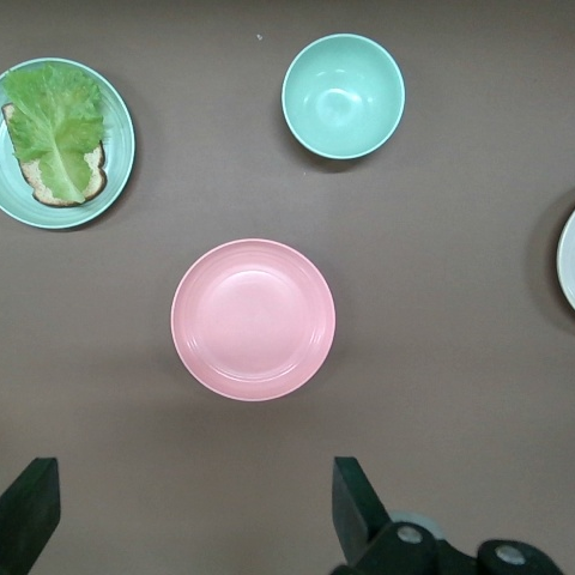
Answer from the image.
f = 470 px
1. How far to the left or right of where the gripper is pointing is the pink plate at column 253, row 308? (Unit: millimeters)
43 mm right
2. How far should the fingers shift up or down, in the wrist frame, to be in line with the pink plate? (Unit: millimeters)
6 mm up
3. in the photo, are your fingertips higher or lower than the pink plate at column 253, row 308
Lower
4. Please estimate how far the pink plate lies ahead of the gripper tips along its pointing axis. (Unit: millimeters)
About 421 mm
